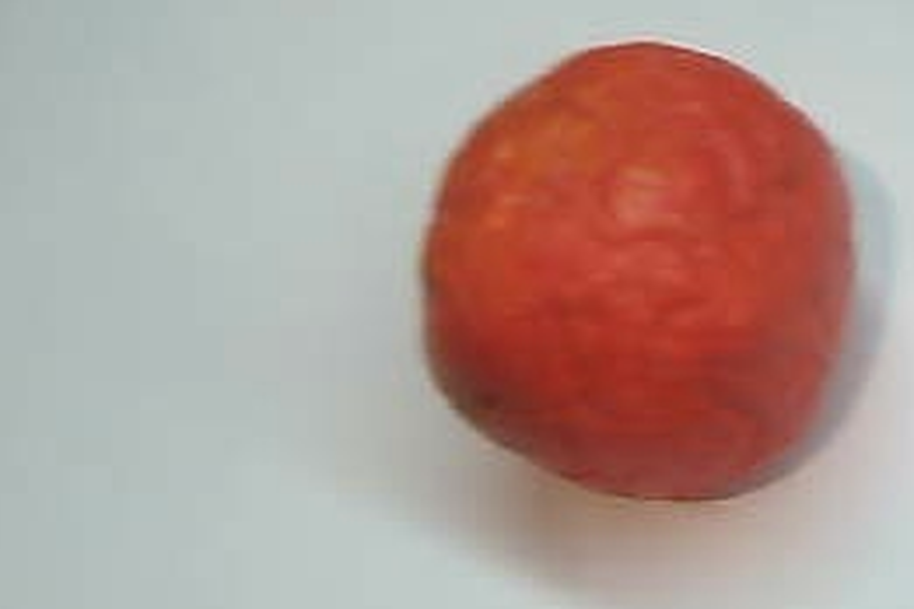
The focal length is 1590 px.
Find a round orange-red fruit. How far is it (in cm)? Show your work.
Position in the image: (635, 260)
Edge pixels: (572, 476), (711, 57)
Apparent size = √((711 − 572)² + (476 − 57)²) = 441 px
Physical size ≈ 6.9 cm
Depth = focal length × physical size ÷ apparent size = 1590 × 6.9 ÷ 441 = 24.9 cm
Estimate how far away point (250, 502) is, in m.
0.331
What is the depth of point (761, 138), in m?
0.240
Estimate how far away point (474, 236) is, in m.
0.244
